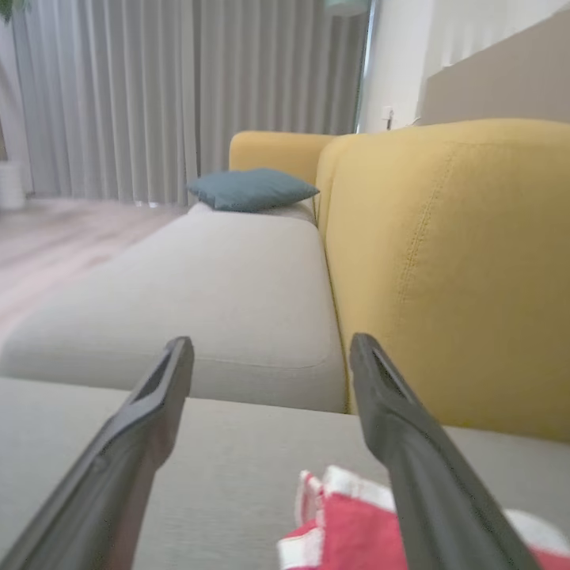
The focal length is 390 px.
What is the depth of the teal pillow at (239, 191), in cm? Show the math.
Physical size ≈ 50.6 cm
Edge pixels: (195, 195), (311, 185)
Apparent size = sqrt((311 - 195)^2 + (195 - 185)^2) = 116 px
Distance = focal length * physical size / apparent size = 390 * 50.6 / 116 = 170.1 cm
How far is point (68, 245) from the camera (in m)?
2.254
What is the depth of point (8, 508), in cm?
27.8
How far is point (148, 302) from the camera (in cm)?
68.2
